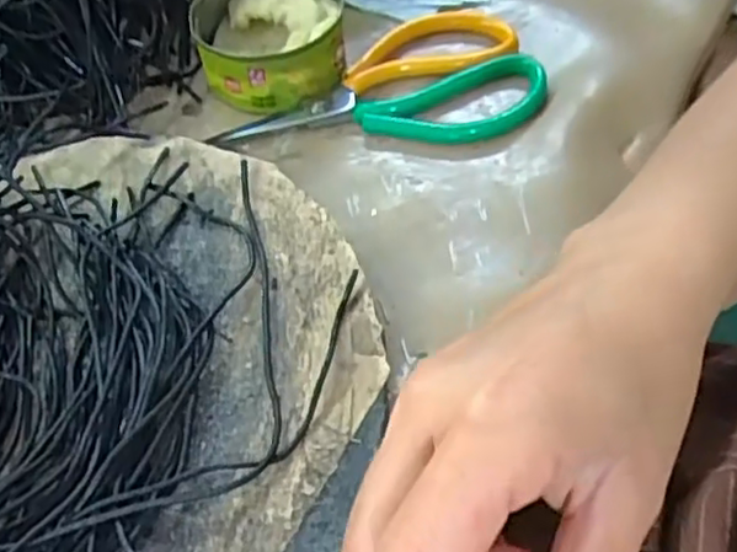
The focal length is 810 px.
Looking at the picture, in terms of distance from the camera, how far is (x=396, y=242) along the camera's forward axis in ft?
1.266

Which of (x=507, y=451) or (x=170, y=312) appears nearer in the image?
(x=507, y=451)

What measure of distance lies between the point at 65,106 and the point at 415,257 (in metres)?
0.201

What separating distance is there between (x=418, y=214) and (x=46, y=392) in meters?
0.186

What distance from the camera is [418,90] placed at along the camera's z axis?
1.439ft

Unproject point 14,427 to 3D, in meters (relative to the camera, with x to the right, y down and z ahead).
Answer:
(-0.139, 0.059, 0.314)

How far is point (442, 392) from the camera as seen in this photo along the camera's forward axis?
0.654ft

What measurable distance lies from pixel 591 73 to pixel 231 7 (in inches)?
7.81

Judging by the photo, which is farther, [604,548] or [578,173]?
[578,173]

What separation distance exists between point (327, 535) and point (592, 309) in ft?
0.440

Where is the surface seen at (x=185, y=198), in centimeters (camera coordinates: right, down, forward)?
(-8.7, -3.7, 38.5)

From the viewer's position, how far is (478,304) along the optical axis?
0.362 meters

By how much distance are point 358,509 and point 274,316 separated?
6.08 inches

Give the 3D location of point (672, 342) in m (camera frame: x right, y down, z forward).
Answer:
(0.081, 0.018, 0.218)

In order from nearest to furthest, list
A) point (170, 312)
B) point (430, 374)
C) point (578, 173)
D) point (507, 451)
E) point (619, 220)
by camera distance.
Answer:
point (507, 451) < point (430, 374) < point (619, 220) < point (170, 312) < point (578, 173)

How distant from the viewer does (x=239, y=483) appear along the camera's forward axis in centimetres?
29.8

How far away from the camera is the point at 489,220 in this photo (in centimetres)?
38.8

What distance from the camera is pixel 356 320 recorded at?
1.124 ft

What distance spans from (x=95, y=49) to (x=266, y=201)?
12.5 centimetres

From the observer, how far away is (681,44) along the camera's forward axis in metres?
0.451

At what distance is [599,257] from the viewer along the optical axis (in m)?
0.238

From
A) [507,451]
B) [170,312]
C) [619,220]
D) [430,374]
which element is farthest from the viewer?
[170,312]

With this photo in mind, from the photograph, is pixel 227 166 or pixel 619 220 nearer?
pixel 619 220
